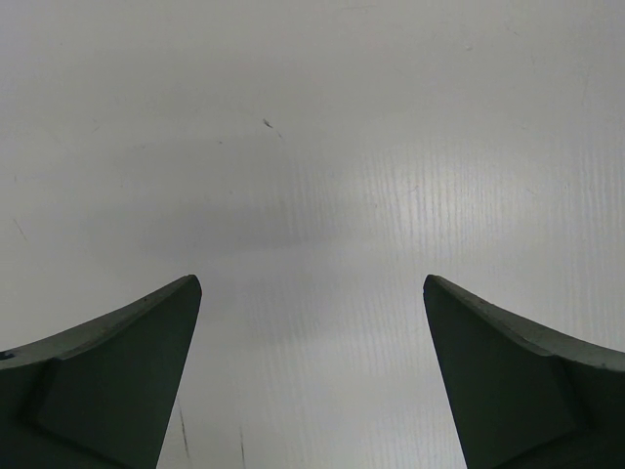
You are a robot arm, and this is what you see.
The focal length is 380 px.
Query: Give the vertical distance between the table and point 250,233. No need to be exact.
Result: It's 0 centimeters up.
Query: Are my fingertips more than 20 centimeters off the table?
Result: no
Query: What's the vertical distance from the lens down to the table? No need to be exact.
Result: The camera is at 25 centimeters.
